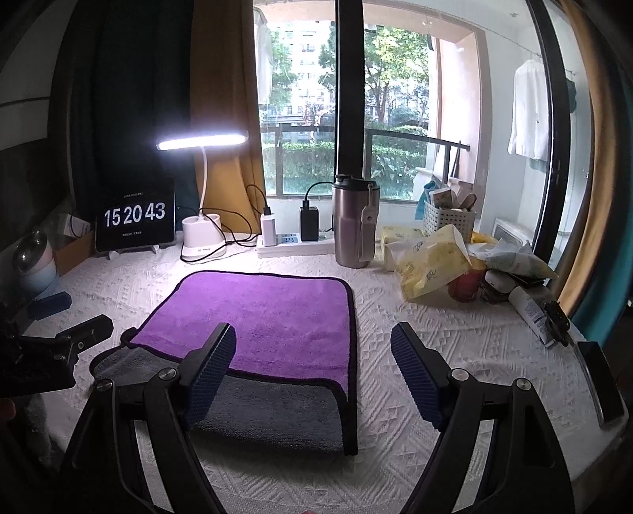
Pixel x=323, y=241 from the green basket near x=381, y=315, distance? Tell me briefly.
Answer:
No green basket in view, so I can't say.
When you look at this picture and think about how far things are from the camera, which would you say is nearer, pixel x=416, y=382 or the towel near x=257, y=317? Tell me briefly.
Answer:
Pretty sure it's pixel x=416, y=382.
Locate the white lattice basket and estimate the distance from the camera (metres).
Answer:
x=447, y=217, 0.434 m
